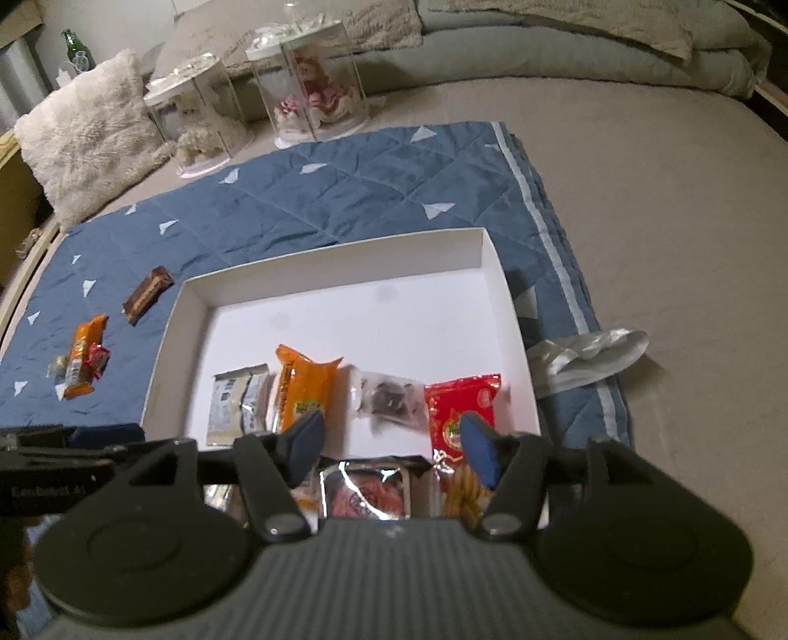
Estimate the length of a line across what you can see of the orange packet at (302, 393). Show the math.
Actual size ≈ 4.5 cm
Opposite edges: (275, 387), (329, 400)
Apparent size = √((329 − 275)² + (400 − 387)²) = 56 px
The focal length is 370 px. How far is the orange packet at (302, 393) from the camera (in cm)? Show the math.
Depth = focal length × actual size / apparent size = 370 × 4.5 / 56 = 29.7 cm
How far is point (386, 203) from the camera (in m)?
0.437
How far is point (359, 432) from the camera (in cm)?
28.7
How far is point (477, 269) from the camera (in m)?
0.353
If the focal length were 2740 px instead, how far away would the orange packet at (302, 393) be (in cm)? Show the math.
Depth = focal length × actual size / apparent size = 2740 × 4.5 / 56 = 220.2 cm
